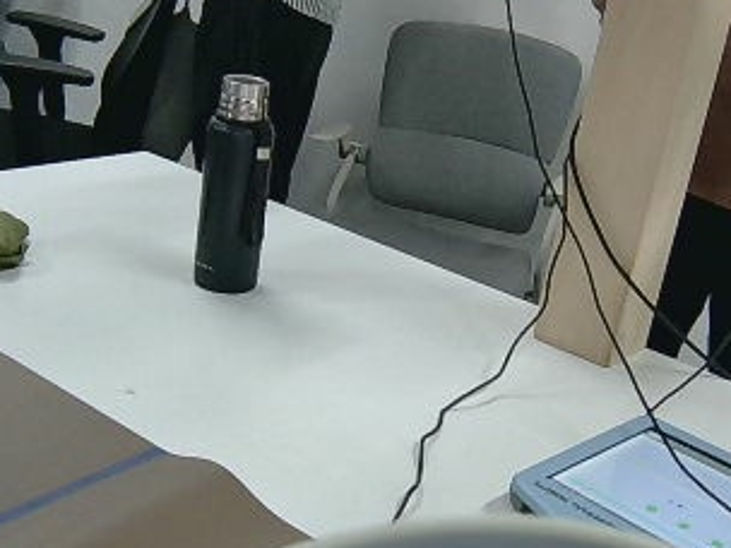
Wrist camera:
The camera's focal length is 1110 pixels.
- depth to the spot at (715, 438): 41 inches
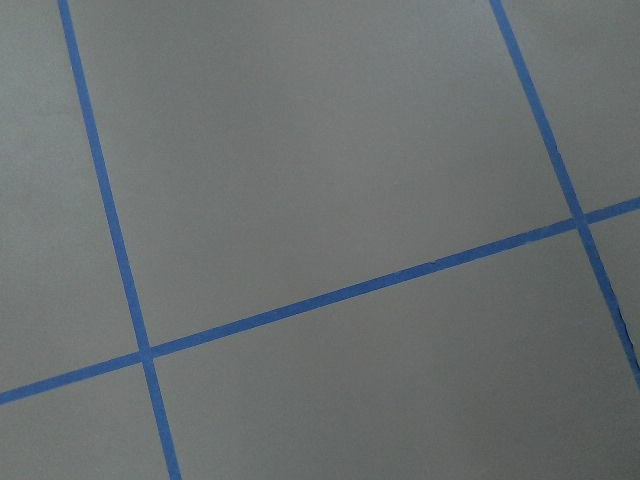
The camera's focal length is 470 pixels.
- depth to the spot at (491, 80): 17 inches
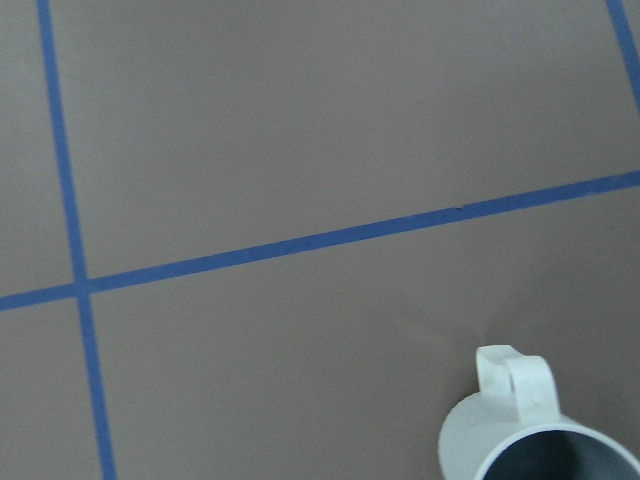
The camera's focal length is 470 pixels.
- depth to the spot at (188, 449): 12 inches
